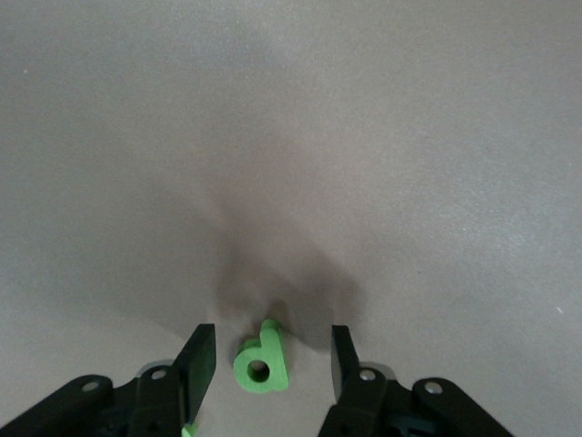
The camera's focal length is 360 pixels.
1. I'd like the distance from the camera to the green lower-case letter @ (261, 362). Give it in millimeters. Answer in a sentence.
The green lower-case letter @ (261, 362) appears at a camera distance of 164 mm.
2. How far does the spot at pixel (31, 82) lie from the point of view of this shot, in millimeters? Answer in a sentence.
The distance from the camera to the spot at pixel (31, 82) is 141 mm.
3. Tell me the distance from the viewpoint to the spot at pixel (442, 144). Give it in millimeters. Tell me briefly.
The depth of the spot at pixel (442, 144) is 137 mm.
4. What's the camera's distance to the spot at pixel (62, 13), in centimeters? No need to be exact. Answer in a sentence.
The spot at pixel (62, 13) has a depth from the camera of 13 cm.
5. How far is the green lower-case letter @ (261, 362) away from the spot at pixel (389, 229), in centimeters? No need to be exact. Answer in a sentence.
Taking depth into account, the green lower-case letter @ (261, 362) and the spot at pixel (389, 229) are 8 cm apart.
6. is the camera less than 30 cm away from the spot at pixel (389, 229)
yes
